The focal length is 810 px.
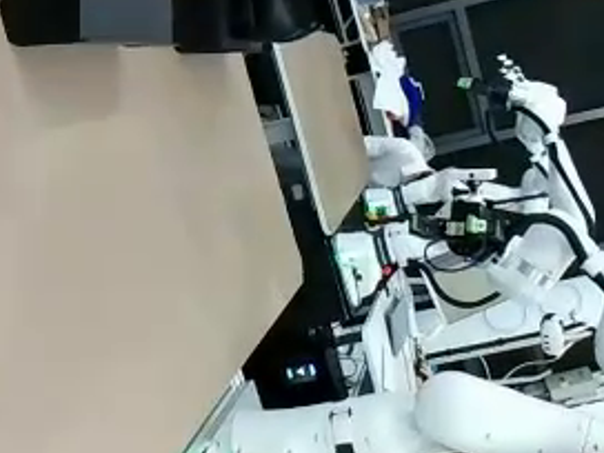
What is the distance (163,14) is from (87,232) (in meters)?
0.243

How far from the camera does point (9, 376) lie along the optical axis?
502mm

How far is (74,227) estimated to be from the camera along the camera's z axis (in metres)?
0.639

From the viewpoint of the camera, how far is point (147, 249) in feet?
2.506

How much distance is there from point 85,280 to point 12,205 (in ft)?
0.346

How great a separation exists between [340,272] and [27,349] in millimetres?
1645

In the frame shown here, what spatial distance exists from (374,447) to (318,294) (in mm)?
1070

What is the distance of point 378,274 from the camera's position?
2.426 meters

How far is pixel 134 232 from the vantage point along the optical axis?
0.746 metres

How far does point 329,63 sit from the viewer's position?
266.2 cm

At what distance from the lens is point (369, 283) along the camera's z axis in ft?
7.738

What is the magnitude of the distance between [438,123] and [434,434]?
3829mm

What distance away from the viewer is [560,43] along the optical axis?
4.422m

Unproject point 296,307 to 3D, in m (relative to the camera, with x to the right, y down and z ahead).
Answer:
(-0.016, 0.224, 2.232)

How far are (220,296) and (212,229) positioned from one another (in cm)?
8.1

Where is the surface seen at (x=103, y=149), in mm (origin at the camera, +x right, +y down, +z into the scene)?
(-181, -71, 719)

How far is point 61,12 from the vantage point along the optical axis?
23.22 inches

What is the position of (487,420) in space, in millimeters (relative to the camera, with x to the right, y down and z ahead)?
(250, 261, 1047)
